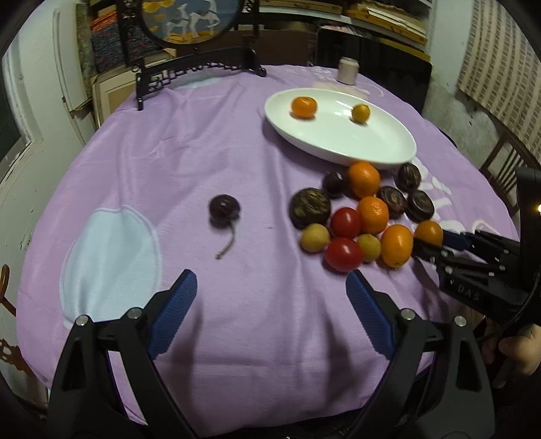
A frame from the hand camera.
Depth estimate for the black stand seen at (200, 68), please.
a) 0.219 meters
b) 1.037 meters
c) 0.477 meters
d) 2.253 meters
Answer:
c
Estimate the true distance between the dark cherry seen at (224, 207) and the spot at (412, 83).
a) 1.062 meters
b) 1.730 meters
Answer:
b
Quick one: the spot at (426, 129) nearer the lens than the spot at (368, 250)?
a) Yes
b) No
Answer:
b
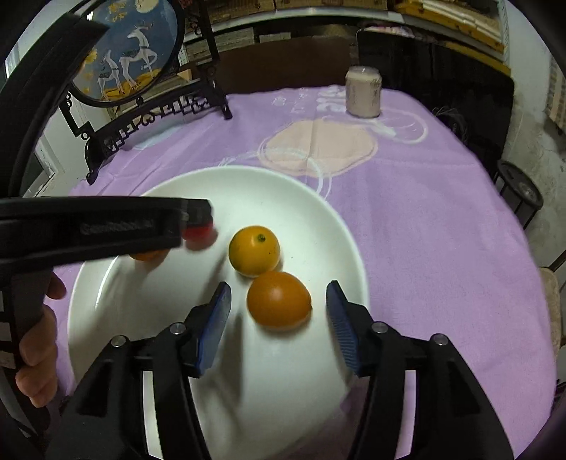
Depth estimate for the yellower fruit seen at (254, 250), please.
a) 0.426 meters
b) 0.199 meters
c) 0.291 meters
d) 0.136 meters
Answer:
d
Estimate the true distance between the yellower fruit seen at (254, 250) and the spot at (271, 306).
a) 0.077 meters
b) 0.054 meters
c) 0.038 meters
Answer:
c
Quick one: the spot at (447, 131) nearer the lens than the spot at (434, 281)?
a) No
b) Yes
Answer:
a
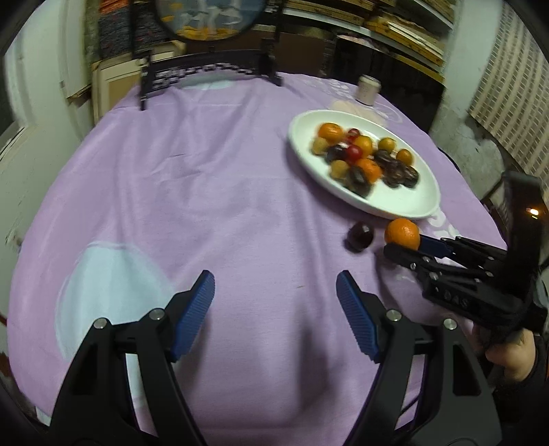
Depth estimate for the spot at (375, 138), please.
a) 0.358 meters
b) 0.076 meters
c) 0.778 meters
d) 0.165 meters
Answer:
a
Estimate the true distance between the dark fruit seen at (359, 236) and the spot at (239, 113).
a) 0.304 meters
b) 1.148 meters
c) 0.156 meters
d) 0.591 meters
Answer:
a
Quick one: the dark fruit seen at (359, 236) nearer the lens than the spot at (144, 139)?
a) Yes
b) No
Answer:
a
